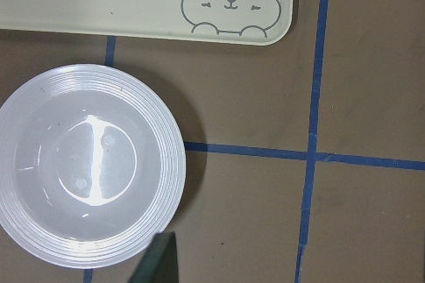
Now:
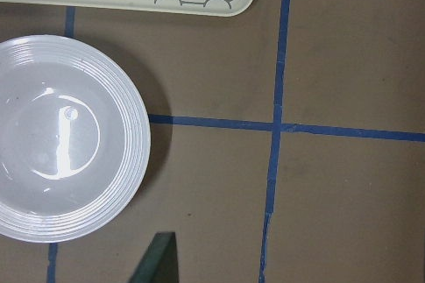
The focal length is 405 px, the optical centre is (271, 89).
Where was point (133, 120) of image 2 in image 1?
[169, 147]
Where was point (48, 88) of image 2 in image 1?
[89, 116]
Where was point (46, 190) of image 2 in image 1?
[84, 216]
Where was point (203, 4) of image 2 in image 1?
[239, 33]
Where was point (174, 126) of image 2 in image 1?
[209, 154]
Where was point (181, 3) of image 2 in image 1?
[218, 32]
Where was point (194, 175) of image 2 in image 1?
[227, 204]
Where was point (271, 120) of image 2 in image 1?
[305, 149]
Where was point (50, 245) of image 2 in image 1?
[85, 271]
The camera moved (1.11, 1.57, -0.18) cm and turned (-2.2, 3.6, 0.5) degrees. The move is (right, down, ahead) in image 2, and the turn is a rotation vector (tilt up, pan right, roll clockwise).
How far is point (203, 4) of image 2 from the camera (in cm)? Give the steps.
Match in image 1: (239, 33)
Lens distortion: small
Without the rotation = (239, 33) rotated by (2.2, -3.6, -0.5) degrees = (212, 17)
Shift in y = 17 − 4 = 13 px
Pixels from centre = 17 − 89 = -72 px
Depth = (focal length × move down − pixels from centre × move ahead) ÷ shift = (405 × 1.57 − (-72) × (-0.18)) ÷ 13 = (635.85 − 12.96) ÷ 13 = 622.89 ÷ 13 = 47.9 cm
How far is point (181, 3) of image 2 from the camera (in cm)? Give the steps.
Match in image 1: (218, 32)
Lens distortion: small
Without the rotation = (218, 32) rotated by (2.2, -3.6, -0.5) degrees = (191, 16)
Shift in y = 16 − 3 = 13 px
Pixels from centre = 16 − 89 = -73 px
Depth = (focal length × move down − pixels from centre × move ahead) ÷ shift = (405 × 1.57 − (-73) × (-0.18)) ÷ 13 = (635.85 − 13.14) ÷ 13 = 622.71 ÷ 13 = 47.9 cm
